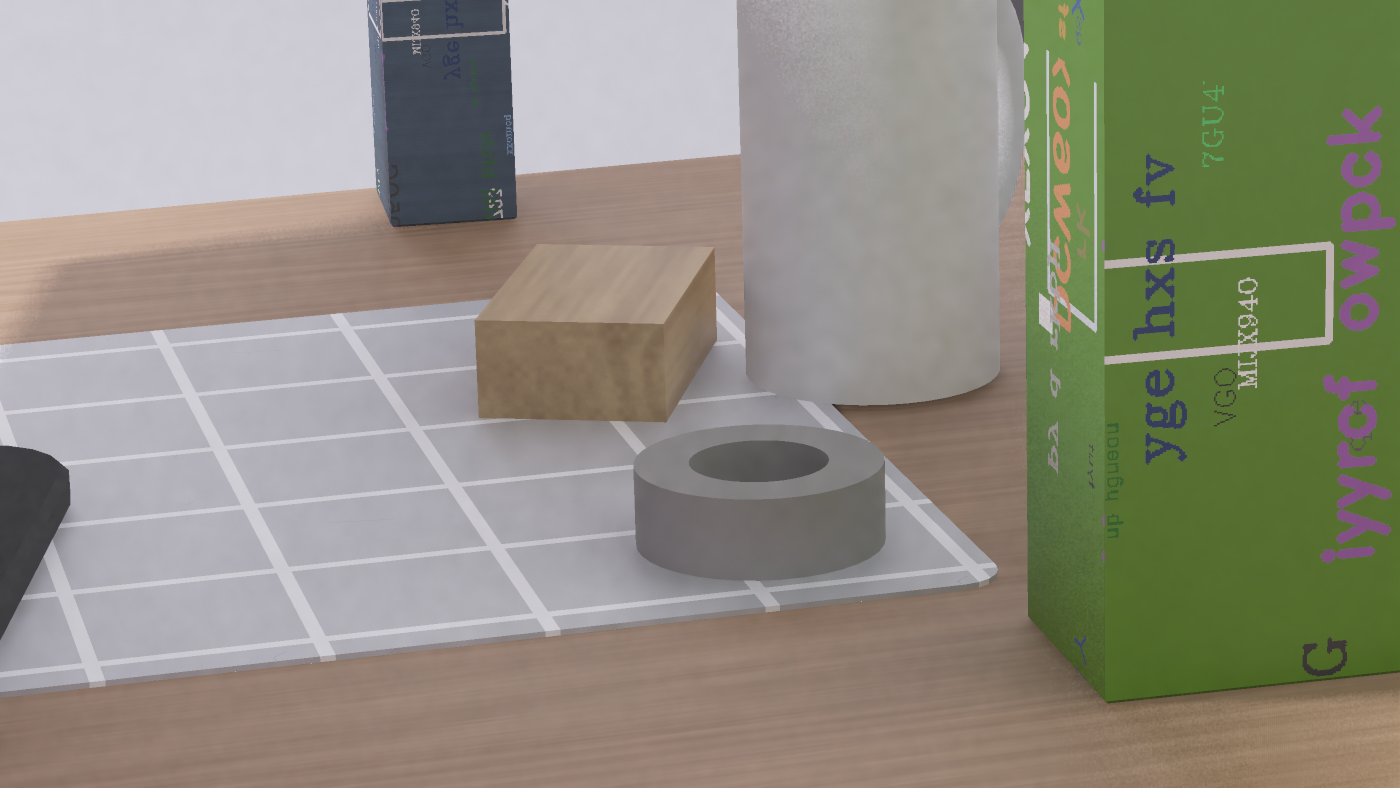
Q: delta depth the block at 596,333 vs the surface at 443,755? No need to be exact. Say it as you would aloud.
A: eight inches
Q: More than 100 inches between the camera and the surface at 531,340? True or false?
A: false
Q: Which object lies further away from the lens, the surface at 1376,175 or the surface at 862,114?
A: the surface at 862,114
Q: How far from the camera would you say the mug at 876,193 is? No need to be exact. Say it as you would aloud.
A: forty-three inches
Q: What's the range from the camera to the surface at 548,103? No need to be exact. Say it as you would aloud.
A: one hundred ninety-three inches
Q: Depth estimate for the surface at 1377,542, please. No need to be exact. Say it as you would aloud.
A: thirty-six inches
Q: Length of the straight line joining the block at 596,333 and the mug at 876,193? No need to be exact. Say it as you would aloud.
A: three inches
Q: How far back from the lens is the surface at 1036,413? No need to be exact. Say it as you would aloud.
A: thirty-seven inches
